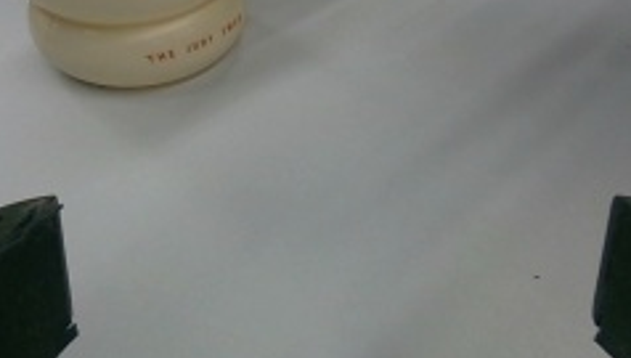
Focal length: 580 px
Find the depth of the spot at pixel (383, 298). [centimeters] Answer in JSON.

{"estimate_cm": 19.5}

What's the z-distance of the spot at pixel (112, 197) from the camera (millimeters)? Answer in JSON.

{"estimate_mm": 220}

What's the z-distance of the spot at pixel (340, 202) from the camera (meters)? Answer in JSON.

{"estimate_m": 0.223}

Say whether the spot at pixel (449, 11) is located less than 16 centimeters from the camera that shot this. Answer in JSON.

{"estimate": false}

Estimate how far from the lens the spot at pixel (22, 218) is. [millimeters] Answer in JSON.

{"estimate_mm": 79}

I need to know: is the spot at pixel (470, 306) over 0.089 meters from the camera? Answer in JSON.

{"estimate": true}

